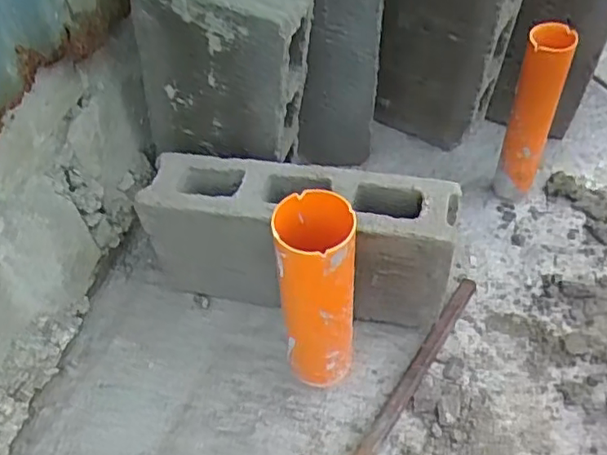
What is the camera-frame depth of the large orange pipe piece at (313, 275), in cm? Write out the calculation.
Edge pixels: (313, 189), (313, 385)
Physical size parallel to the image plane ≈ 22.7 cm
Size in pixels = 385 − 189 = 196 px
Focal length ≈ 620 px
Depth = focal length × physical size ÷ size in pixels = 620 × 22.7 ÷ 196 = 71.8 cm
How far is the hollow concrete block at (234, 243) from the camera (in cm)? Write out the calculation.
Edge pixels: (134, 207), (456, 247)
Physical size parallel to the image plane ≈ 43.1 cm
Size in pixels = √((456 − 134)² + (247 − 207)²) = 324 px
Depth = focal length × physical size ÷ size in pixels = 620 × 43.1 ÷ 324 = 82.5 cm
